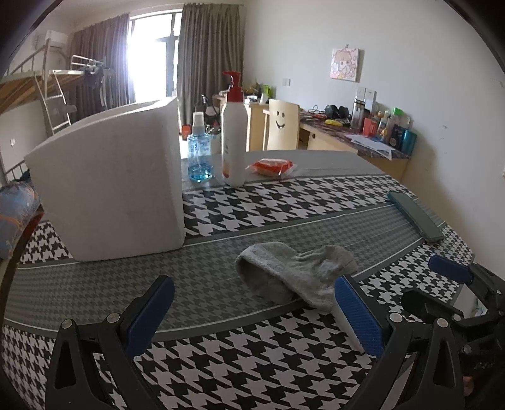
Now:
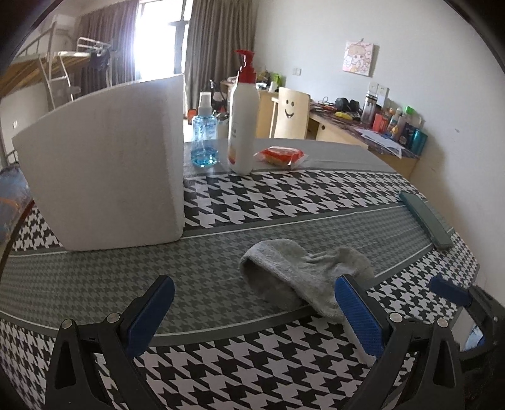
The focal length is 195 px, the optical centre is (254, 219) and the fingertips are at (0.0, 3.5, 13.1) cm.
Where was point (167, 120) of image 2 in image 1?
[167, 142]
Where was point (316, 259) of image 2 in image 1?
[304, 257]
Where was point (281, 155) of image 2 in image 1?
[272, 166]
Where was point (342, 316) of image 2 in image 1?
[331, 306]
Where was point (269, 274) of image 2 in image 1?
[262, 272]
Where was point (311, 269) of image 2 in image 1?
[300, 267]
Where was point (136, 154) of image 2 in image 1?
[141, 173]
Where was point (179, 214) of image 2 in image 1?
[180, 224]
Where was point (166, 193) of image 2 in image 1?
[169, 206]
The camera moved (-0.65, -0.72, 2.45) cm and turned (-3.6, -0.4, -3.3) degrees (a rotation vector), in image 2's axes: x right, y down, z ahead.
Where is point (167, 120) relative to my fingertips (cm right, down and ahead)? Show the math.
In image 1: (167, 142)
Lens distortion: too large to triangulate
Estimated depth: about 11.6 cm
Right of the camera: about -6.2 cm
Down from the camera: about -7.1 cm
From the fingertips = (right, down, depth) - fingertips = (-6.2, -7.1, 11.6) - (0.0, 3.5, 13.1) = (-6.2, -10.6, -1.5) cm
If I closed now, would that point be between the fingertips? no
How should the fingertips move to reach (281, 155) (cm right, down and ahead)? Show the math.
In image 1: (272, 166)
Lens distortion: small
Corrected for the turn = (272, 166) rotated by (3.6, 0.4, 3.3) degrees = (277, 154)
Disparity in x = 277 - 281 = -4 px, too small to triangulate
Estimated depth: about 33.9 cm
Right of the camera: about 5.0 cm
Down from the camera: about -11.7 cm
From the fingertips = (right, down, depth) - fingertips = (5.0, -11.7, 33.9) - (0.0, 3.5, 13.1) = (5.0, -15.2, 20.8) cm
If I closed now, would that point be between the fingertips? no
